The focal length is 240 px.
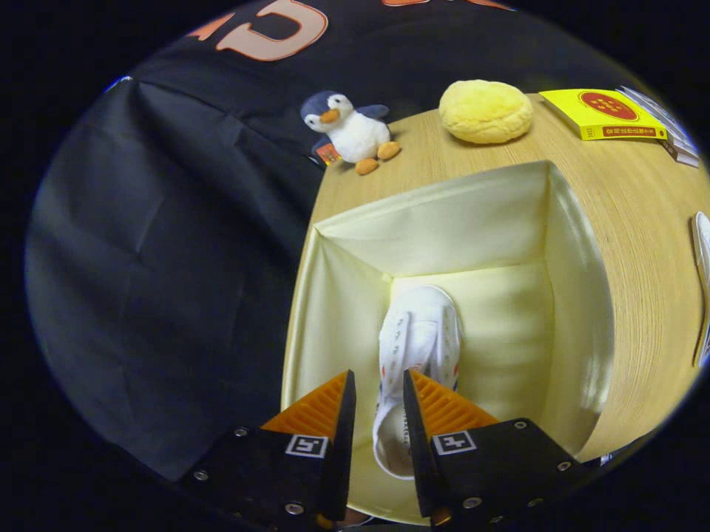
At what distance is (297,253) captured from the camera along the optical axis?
954 mm

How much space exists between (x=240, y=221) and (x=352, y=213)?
0.702 m

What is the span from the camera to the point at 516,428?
5.3 centimetres

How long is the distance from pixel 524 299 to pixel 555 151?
29.7 centimetres

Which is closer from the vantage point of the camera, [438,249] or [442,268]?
[438,249]

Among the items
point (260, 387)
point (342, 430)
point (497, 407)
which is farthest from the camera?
point (260, 387)

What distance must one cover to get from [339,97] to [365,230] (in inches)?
14.33

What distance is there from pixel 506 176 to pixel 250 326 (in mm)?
778

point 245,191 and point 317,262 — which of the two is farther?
point 245,191

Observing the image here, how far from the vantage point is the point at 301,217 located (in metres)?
0.922

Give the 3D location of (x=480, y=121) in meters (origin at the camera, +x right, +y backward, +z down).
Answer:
(0.180, -0.265, -0.253)

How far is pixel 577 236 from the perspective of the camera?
0.087 m

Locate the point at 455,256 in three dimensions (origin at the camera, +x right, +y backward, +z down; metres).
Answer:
(0.099, -0.225, -0.011)

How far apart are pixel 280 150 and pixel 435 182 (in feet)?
2.087

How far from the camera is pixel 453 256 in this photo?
0.741 feet

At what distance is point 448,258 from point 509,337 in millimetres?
117

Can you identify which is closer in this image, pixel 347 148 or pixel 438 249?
pixel 438 249

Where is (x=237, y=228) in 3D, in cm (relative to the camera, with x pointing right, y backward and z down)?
(-39.4, -74.0, -14.5)

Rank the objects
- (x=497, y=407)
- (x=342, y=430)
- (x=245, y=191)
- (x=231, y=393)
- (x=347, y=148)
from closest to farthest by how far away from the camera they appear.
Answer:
(x=342, y=430) < (x=497, y=407) < (x=347, y=148) < (x=231, y=393) < (x=245, y=191)

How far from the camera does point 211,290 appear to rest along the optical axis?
2.082ft

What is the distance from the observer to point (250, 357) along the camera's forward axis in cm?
66.5

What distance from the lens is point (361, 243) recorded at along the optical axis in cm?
22.0

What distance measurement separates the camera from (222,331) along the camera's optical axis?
62.8 cm
